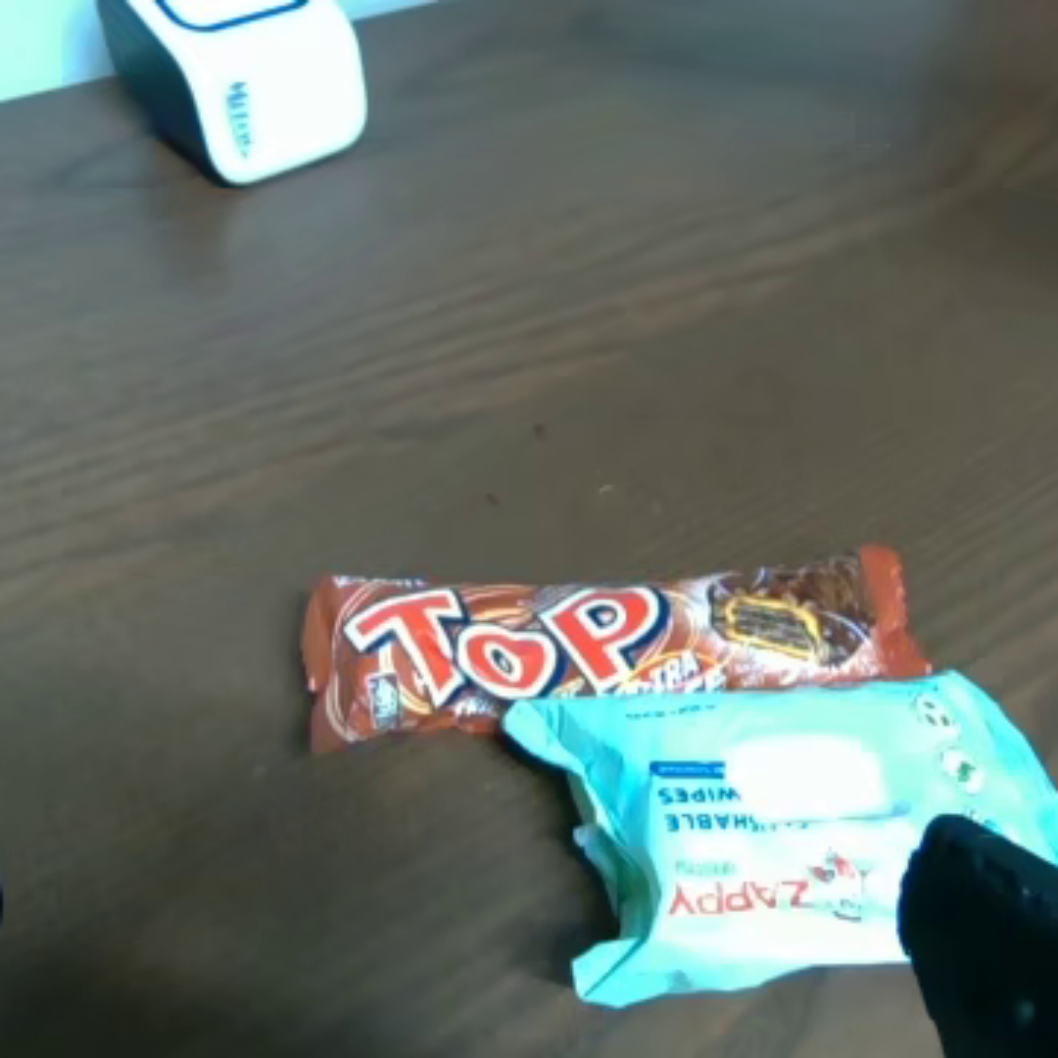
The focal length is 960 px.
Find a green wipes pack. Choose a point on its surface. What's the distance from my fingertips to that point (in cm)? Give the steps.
Where the fingertips would meet: pixel (434, 868), depth ≈ 9.5 cm
Green wipes pack: pixel (762, 794), depth ≈ 21.0 cm
Ahead = object depth − fingertip depth = 21.0 − 9.5 = 11.5 cm
Right of the fingertips ≈ 7.1 cm
Down from the fingertips ≈ 2.4 cm
Straight-line distance = √(ahead² + right² + down²) = √(11.5² + 7.1² + 2.4²) = 13.7 cm
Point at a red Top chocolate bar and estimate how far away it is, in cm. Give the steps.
Pixel: (421, 650)
Edges: (306, 666), (904, 594)
Size in pixels = √((904 − 306)² + (666 − 594)²) = 602 px
True size ≈ 17.0 cm
Depth = focal length × true size / size in pixels = 960 × 17.0 / 602 = 27.1 cm
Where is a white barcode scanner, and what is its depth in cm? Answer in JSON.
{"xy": [239, 69], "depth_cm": 41.2}
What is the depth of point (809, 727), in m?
0.222
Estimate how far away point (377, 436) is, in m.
0.334
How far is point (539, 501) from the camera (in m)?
0.315
